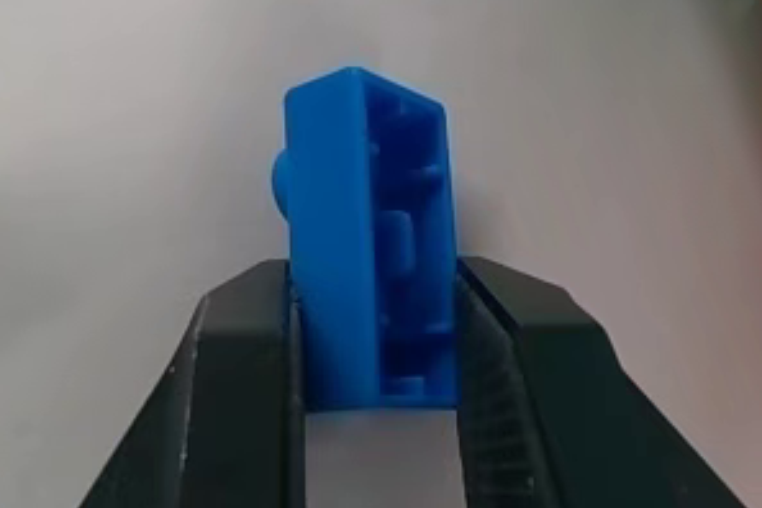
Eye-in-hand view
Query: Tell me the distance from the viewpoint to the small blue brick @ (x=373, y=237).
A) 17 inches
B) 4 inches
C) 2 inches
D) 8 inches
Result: B
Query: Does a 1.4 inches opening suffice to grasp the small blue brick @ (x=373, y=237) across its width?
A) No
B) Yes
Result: B
